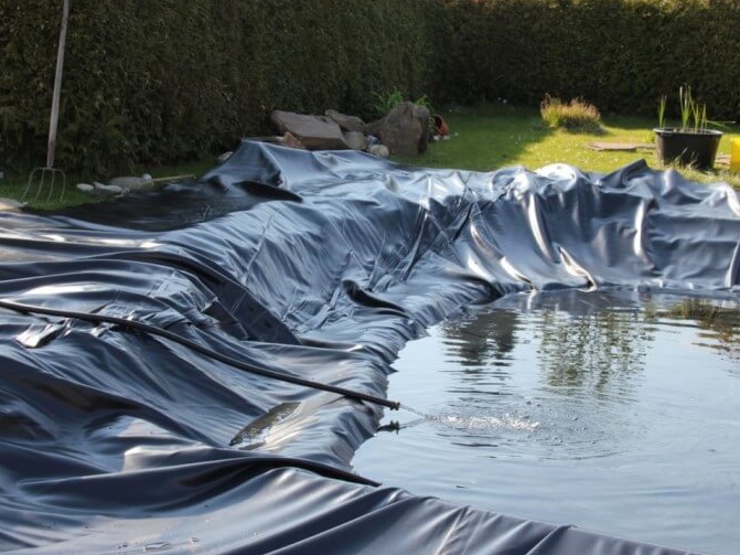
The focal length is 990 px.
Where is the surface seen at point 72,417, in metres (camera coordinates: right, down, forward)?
(-1.16, 0.55, 3.85)

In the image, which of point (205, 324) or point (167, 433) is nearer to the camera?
point (167, 433)

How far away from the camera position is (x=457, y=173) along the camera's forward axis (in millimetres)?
9868

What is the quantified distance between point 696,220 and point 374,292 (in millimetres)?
3279

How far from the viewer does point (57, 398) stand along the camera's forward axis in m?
3.88

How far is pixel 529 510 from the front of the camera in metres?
4.02

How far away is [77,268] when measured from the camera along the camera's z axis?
212 inches

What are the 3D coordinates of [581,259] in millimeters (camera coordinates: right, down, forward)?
(1825, -152, 8539)

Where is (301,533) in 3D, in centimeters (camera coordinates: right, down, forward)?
(-19, 73, 281)

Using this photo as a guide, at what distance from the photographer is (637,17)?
1750cm

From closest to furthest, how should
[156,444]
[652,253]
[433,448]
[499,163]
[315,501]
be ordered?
[315,501], [156,444], [433,448], [652,253], [499,163]

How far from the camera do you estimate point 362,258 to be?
7687mm

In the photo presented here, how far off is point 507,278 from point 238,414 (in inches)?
158

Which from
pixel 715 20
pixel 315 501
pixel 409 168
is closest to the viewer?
pixel 315 501

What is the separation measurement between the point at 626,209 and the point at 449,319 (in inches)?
109

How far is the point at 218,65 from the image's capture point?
10480mm

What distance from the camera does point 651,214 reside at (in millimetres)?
8834

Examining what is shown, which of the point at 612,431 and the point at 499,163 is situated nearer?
the point at 612,431

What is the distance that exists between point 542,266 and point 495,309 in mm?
1193

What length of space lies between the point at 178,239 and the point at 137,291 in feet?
3.60

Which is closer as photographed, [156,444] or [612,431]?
[156,444]

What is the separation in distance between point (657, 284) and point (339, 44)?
23.2ft

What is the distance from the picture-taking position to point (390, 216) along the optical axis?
330 inches
